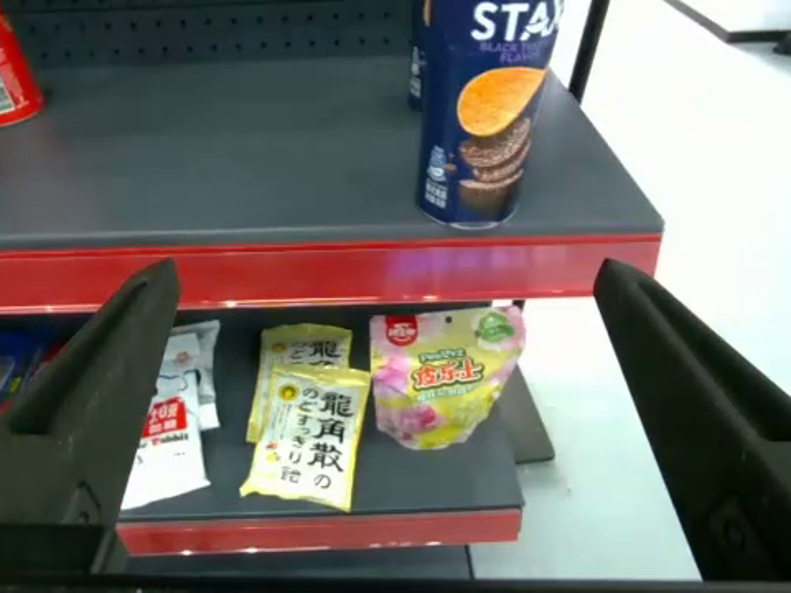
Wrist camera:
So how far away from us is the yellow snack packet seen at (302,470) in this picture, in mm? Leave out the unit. 654
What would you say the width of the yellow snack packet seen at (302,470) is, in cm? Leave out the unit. 12.0
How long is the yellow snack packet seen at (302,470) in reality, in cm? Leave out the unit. 17.5
